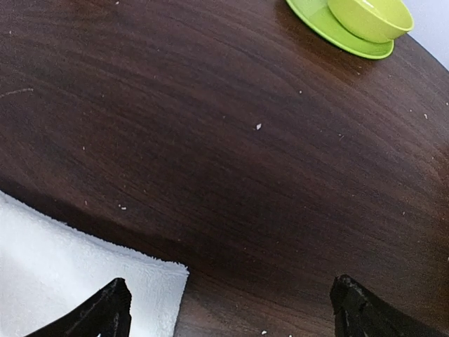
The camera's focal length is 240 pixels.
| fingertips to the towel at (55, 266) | 120 millimeters |
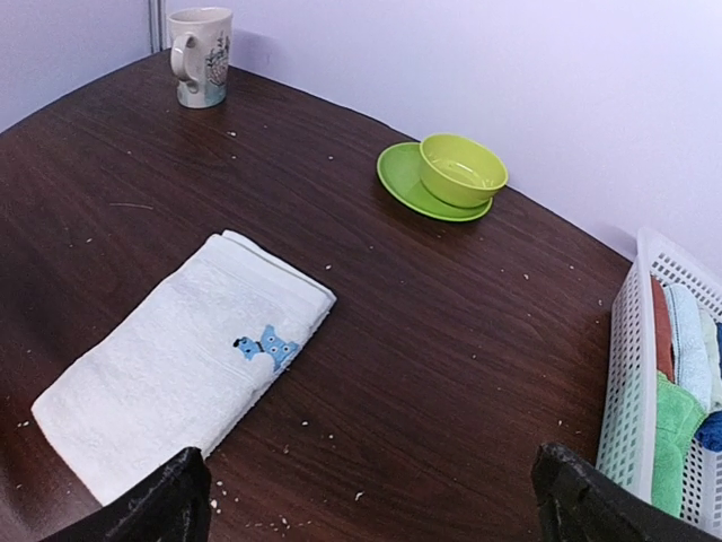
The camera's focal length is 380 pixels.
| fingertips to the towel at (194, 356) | 219 millimeters |
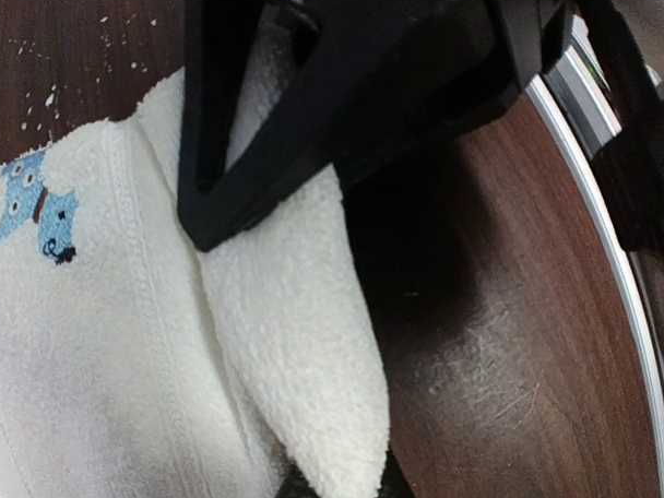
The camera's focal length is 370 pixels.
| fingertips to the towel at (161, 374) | 54 millimeters |
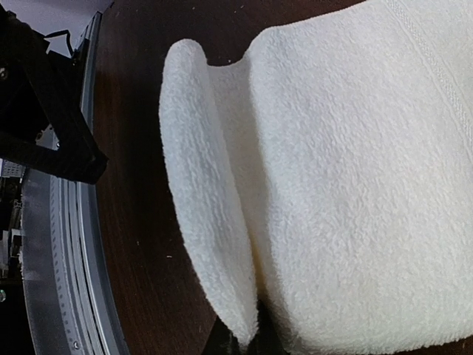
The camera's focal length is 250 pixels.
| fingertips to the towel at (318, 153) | 68 millimeters |
